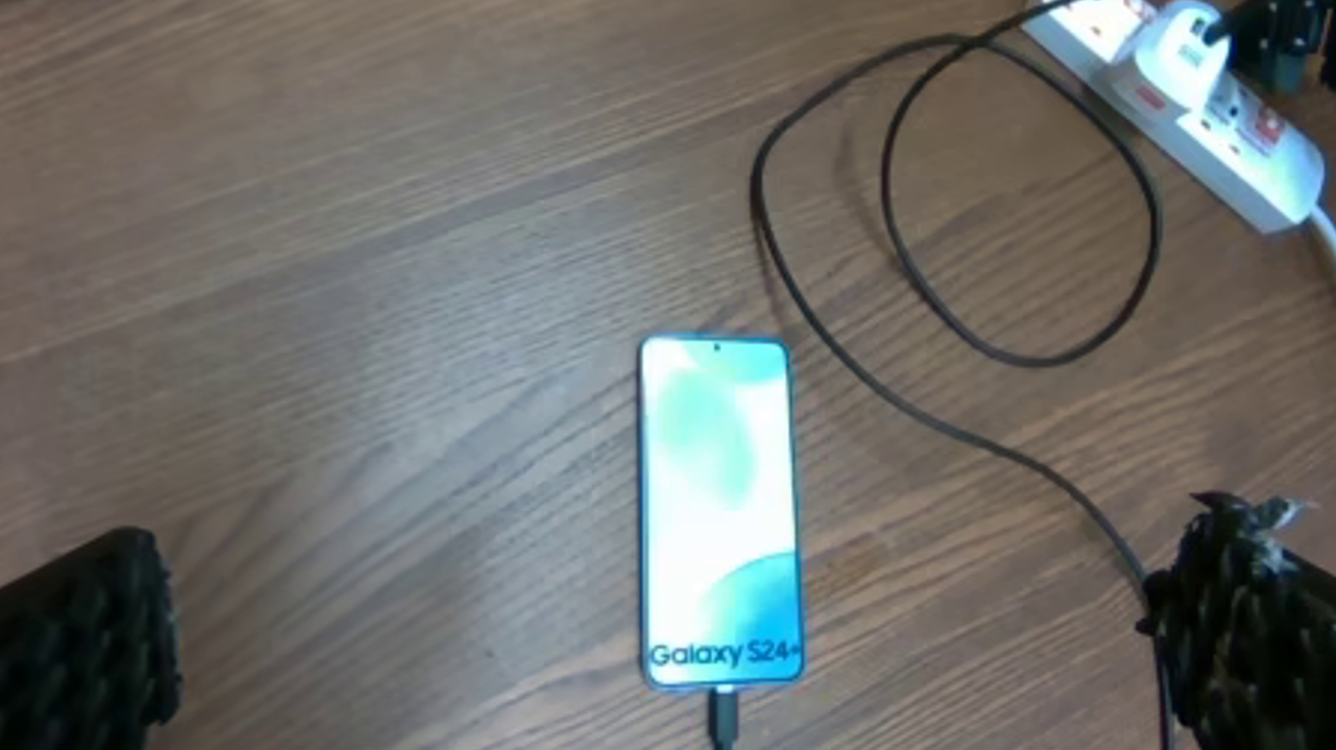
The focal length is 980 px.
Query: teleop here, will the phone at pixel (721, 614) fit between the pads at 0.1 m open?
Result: yes
